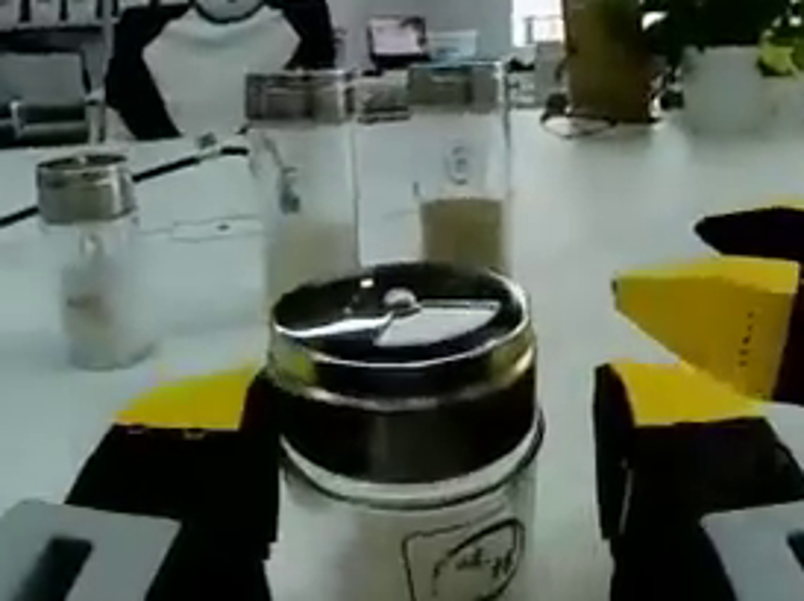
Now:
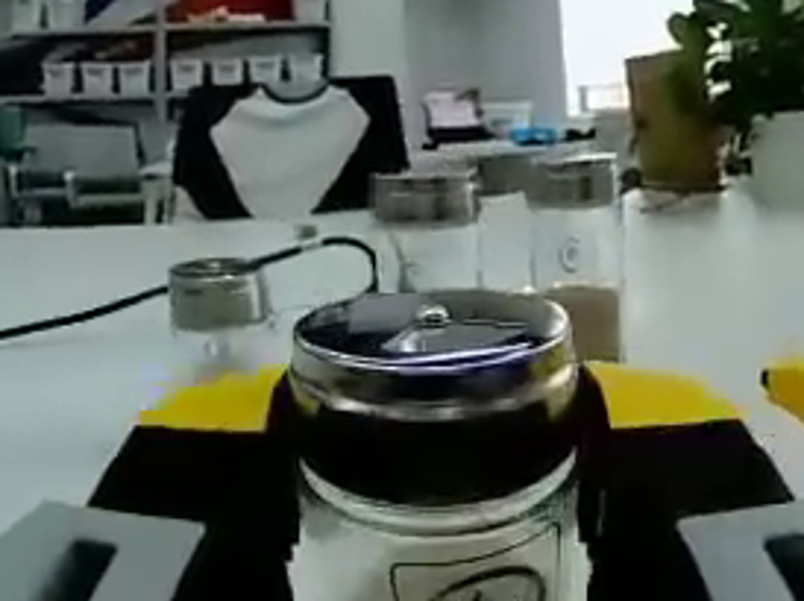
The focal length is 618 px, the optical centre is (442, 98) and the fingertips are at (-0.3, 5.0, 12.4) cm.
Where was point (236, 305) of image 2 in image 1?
[100, 197]
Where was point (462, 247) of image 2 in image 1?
[339, 150]
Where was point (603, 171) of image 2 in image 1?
[484, 74]
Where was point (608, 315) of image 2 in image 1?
[494, 227]
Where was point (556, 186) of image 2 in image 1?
[439, 89]
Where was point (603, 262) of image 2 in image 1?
[491, 173]
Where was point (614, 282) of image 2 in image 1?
[501, 194]
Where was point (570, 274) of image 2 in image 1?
[459, 186]
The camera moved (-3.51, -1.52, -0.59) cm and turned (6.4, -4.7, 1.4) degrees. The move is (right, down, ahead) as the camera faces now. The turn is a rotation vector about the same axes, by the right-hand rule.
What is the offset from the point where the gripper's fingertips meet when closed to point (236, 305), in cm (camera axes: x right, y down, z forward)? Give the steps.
Same point in image 1: (100, 197)
Lens distortion: too large to triangulate
Depth ≈ 23.2 cm
Right of the camera ≈ -8.4 cm
Down from the camera ≈ 8.4 cm
Offset = (right, down, depth) - fingertips = (-8.4, 8.4, 23.2) - (-0.3, 5.0, 12.4) = (-8.1, 3.4, 10.8) cm
Between the fingers? no
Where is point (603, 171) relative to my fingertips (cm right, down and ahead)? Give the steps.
Same point in image 1: (484, 74)
Lens distortion: small
With the camera's turn undone = (484, 74) rotated by (-6.4, 4.7, -1.4) degrees = (536, 142)
Shift in x = 536 - 603 = -67 px
Pixels from centre = 536 - 442 = 94 px
Depth = (focal length * move right - pixels from centre * move ahead) / shift = (618 * (-3.51) - 94 * (-0.59)) / (-67) = (-2169.18 - (-55.46)) / (-67) = -2113.72 / (-67) = 31.5 cm
Right of the camera ≈ 8.4 cm
Down from the camera ≈ 3.8 cm
Offset = (right, down, depth) - fingertips = (8.4, 3.8, 31.5) - (-0.3, 5.0, 12.4) = (8.7, -1.2, 19.1) cm
Between the fingers? no
